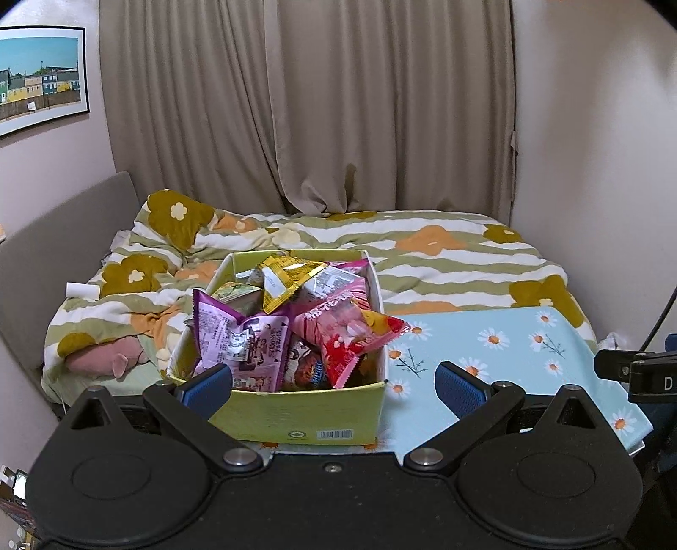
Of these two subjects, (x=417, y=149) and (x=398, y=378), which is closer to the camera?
(x=398, y=378)

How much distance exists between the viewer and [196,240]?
4.010 feet

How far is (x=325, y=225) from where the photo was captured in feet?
4.481

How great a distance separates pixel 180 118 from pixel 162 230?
64.6 cm

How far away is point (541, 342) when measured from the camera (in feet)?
1.612

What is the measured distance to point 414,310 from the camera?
0.892 m

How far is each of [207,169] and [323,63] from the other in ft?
2.661

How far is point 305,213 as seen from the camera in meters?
1.426

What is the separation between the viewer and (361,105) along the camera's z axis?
1.284m

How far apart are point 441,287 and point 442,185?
79.9cm

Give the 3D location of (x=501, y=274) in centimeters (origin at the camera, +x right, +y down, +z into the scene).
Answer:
(60.0, -6.9, 100.5)

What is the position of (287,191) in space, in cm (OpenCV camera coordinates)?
(-21.4, -48.1, 140.9)

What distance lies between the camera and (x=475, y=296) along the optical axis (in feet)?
3.045

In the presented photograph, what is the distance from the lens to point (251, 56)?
3.709 feet

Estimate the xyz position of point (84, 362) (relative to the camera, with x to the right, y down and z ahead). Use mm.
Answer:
(-740, 204, 705)

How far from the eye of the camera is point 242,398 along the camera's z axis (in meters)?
0.307

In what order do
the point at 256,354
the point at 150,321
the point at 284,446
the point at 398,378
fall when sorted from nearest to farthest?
1. the point at 256,354
2. the point at 284,446
3. the point at 398,378
4. the point at 150,321

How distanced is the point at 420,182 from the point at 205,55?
1.300 meters

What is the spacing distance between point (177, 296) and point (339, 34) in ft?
4.306

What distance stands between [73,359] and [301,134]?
131.5cm

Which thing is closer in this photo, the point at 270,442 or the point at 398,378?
the point at 270,442

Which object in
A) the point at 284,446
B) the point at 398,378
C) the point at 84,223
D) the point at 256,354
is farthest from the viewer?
the point at 84,223
